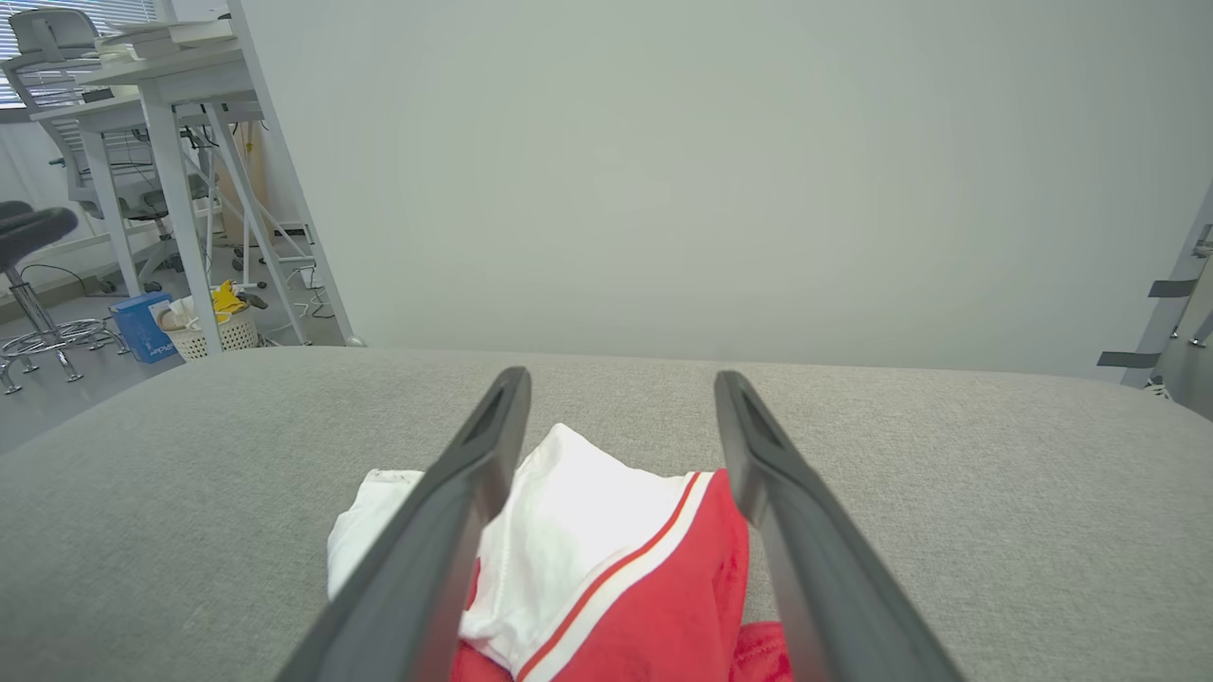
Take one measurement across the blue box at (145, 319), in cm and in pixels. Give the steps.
Real size ~ 20.8 cm
Edges: (138, 296), (159, 359)
Apparent size = sqrt((159 - 138)**2 + (359 - 296)**2) = 66 px
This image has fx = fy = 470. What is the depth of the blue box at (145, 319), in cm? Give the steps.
Distance = focal length * real size / apparent size = 470 * 20.8 / 66 = 148.1 cm
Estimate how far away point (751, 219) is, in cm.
57.6
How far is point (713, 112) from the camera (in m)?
0.532
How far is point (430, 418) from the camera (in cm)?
38.1
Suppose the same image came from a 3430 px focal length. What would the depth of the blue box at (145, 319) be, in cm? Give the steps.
Distance = focal length * real size / apparent size = 3430 * 20.8 / 66 = 1081.0 cm
